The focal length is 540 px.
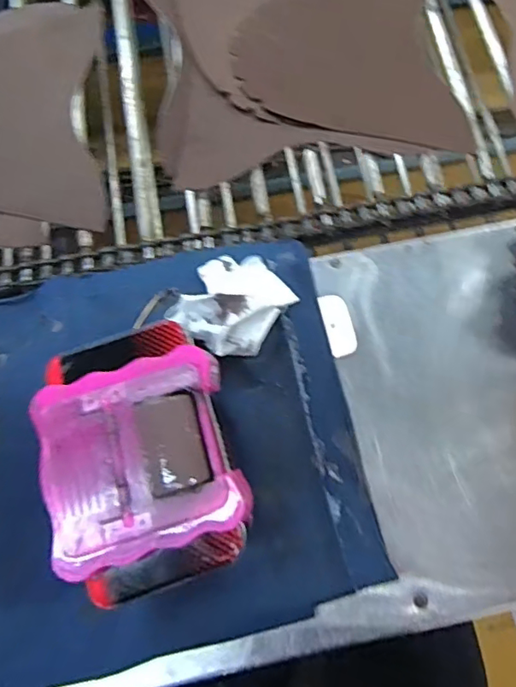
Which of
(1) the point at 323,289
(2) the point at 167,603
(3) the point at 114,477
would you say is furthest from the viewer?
(1) the point at 323,289

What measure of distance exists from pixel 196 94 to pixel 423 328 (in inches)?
12.73

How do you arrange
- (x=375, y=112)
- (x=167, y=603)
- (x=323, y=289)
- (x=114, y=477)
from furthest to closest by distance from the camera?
(x=375, y=112) > (x=323, y=289) > (x=167, y=603) > (x=114, y=477)

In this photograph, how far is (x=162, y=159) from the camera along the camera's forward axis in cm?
51.4

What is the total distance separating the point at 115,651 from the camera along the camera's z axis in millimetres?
426

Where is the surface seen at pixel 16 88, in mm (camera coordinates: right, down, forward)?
(-259, -279, 568)

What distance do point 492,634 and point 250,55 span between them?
1.058m

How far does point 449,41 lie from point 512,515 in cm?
48.3

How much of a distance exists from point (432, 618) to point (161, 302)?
1.057ft

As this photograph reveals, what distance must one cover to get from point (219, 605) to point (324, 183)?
369 millimetres

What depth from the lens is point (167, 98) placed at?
1.741ft

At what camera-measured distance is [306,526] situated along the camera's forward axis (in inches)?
17.54

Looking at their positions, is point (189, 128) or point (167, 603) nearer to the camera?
point (167, 603)

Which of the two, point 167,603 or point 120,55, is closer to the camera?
point 167,603

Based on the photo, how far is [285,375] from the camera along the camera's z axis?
46.3 centimetres

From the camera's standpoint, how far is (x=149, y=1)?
0.551 metres

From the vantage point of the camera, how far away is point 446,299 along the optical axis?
1.561 ft

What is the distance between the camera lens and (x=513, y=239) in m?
0.472

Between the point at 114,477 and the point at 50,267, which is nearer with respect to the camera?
the point at 114,477

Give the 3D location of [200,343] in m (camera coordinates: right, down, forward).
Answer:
(-0.044, -0.005, 0.441)

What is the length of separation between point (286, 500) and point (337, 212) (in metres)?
0.263

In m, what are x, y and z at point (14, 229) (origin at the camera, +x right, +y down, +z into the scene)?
(-0.240, -0.118, 0.546)

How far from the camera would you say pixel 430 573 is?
0.438 m
